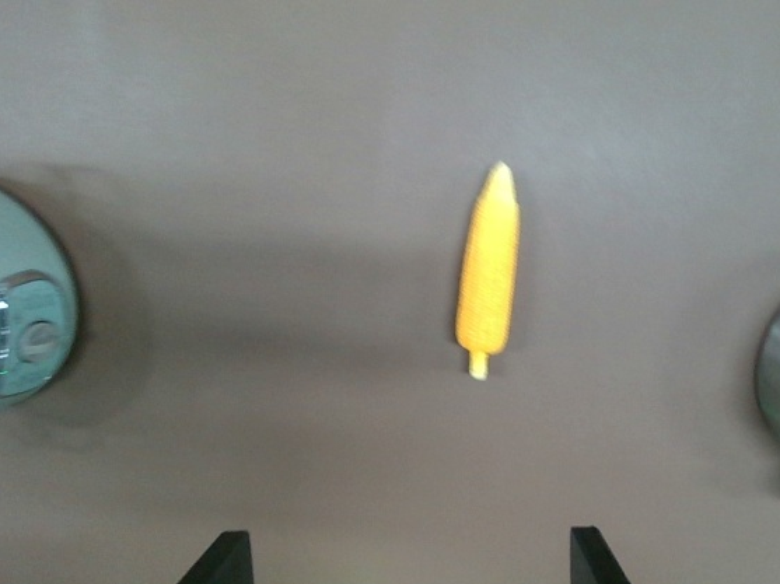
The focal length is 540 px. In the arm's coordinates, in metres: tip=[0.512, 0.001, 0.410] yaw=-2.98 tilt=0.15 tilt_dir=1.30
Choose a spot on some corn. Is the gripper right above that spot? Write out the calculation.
Corn: pixel (490, 269)
Going straight down, the gripper lands at: (458, 300)
Gap right in the image ≈ 0.031 m
Gap up in the image ≈ 0.031 m
Image right, in the arm's axes = (cos(yaw), sin(yaw)) = (cos(-2.98), sin(-2.98)) = (-0.987, -0.161)
Image up, in the arm's axes = (-sin(yaw), cos(yaw)) = (0.161, -0.987)
Move = gap right × image right + gap up × image up = 0.031 × (-0.987, -0.161) + 0.031 × (0.161, -0.987) = (-0.026, -0.036) m
Target = tip + move = (0.512, 0.001) + (-0.026, -0.036) = (0.486, -0.035) m
Distance to move = √((-0.026)² + (-0.036)²) = 0.044 m
Lined up (within 0.02 m)? 0.044 ≥ 0.02, so no
